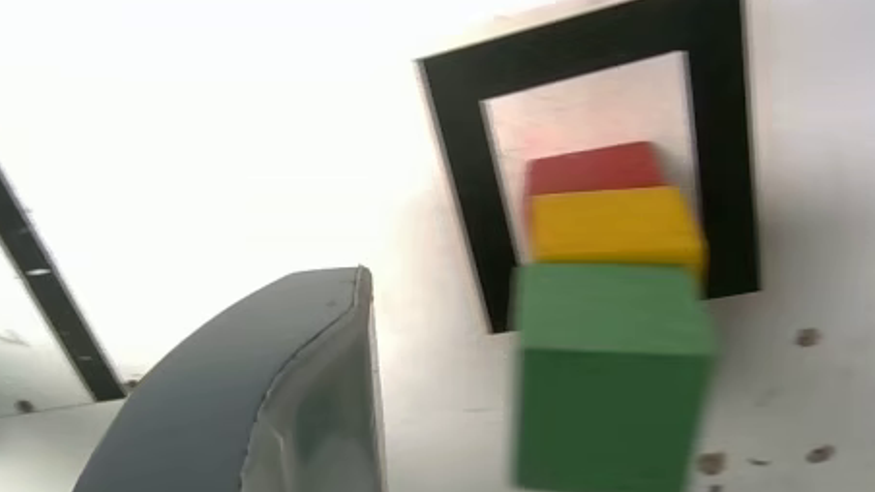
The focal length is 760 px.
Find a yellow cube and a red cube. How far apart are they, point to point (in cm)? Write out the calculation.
Yellow cube: at (616, 227), depth ≈ 19.4 cm
Red cube: at (591, 169), depth ≈ 23.6 cm
Difference across the image ≈ 2.6 cm
Depth difference = 23.6 - 19.4 = 4.2 cm
Straight-line distance = √(difference across the image² + depth difference²) = √(2.6² + 4.2²) = 4.9 cm
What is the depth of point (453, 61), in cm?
24.3
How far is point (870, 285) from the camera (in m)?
0.256
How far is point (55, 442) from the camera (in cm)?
37.7
